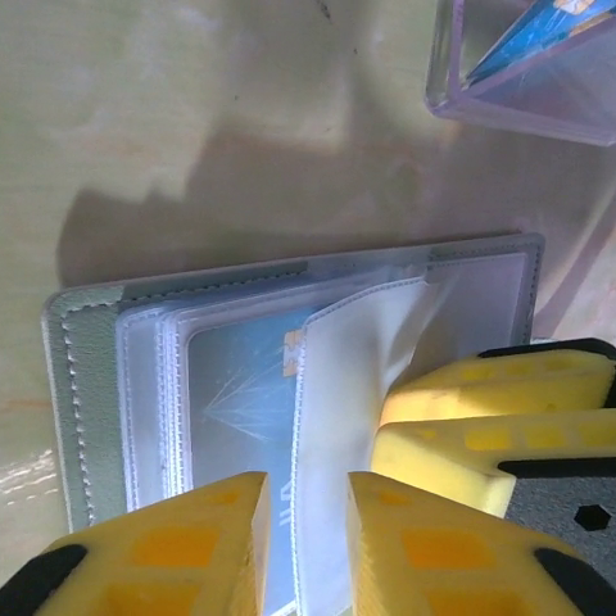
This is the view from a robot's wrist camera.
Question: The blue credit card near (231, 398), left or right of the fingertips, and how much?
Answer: Maybe 16 millimetres left.

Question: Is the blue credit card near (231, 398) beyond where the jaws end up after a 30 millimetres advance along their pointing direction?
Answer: No

